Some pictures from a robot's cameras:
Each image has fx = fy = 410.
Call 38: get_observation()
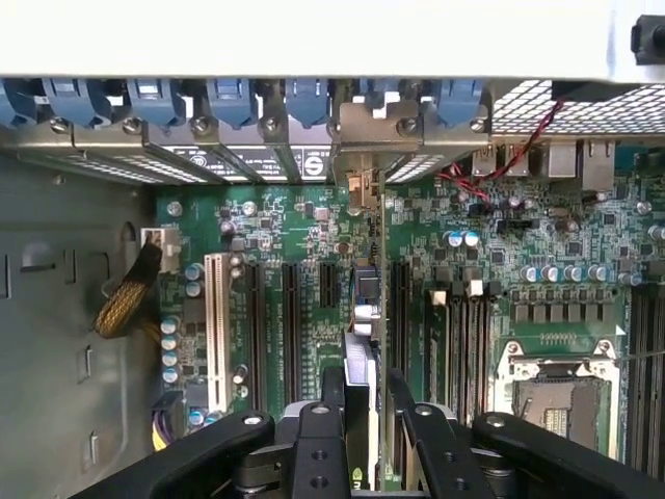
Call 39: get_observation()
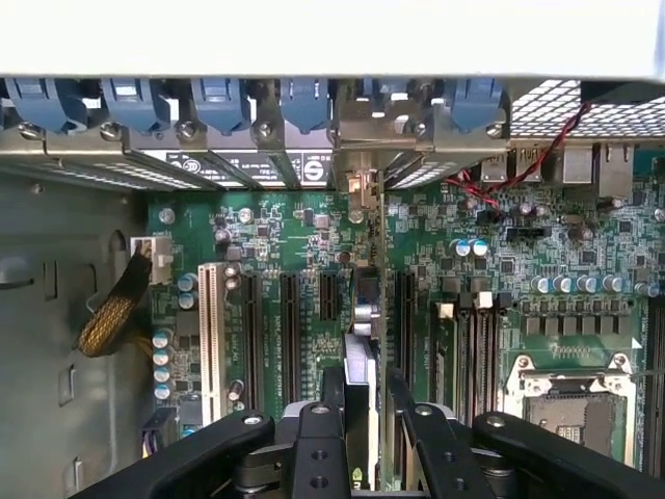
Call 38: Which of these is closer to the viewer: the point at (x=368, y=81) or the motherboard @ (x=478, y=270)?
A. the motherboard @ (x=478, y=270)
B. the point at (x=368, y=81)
B.
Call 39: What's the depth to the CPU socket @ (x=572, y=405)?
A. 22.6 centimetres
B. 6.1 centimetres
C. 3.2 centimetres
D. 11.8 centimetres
A.
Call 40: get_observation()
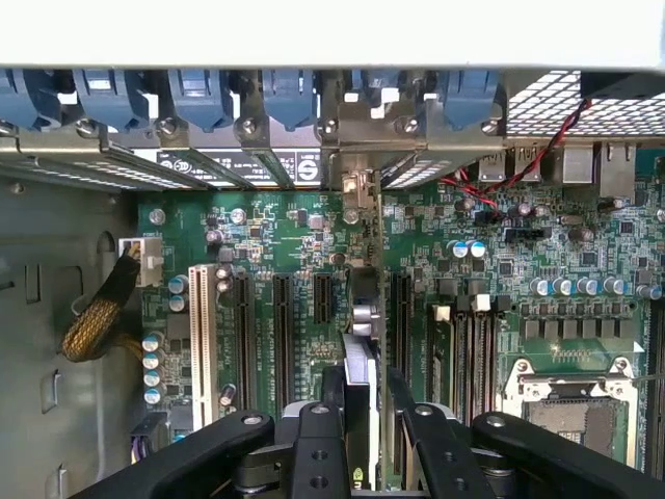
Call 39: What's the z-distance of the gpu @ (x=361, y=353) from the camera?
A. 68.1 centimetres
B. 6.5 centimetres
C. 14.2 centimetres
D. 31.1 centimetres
C.
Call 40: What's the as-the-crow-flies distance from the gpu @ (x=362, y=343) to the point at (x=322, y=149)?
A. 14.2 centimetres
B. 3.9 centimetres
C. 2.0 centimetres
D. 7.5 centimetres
D.
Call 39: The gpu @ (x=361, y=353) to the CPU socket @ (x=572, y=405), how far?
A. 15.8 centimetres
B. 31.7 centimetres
A.
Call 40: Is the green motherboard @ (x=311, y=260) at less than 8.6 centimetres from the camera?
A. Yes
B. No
B.
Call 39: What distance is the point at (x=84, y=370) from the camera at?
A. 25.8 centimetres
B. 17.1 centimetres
B.
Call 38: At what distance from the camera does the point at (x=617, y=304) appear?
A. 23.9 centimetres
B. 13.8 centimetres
A.
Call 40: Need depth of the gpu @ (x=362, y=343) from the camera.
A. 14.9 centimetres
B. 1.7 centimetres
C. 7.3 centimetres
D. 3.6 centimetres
A.
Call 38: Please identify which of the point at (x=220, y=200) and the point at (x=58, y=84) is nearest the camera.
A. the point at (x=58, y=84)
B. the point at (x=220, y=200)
A.
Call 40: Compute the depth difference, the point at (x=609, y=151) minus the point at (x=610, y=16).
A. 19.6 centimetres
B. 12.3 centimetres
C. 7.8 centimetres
B.
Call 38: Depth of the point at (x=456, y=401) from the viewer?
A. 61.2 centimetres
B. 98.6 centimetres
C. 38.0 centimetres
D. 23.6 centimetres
D.
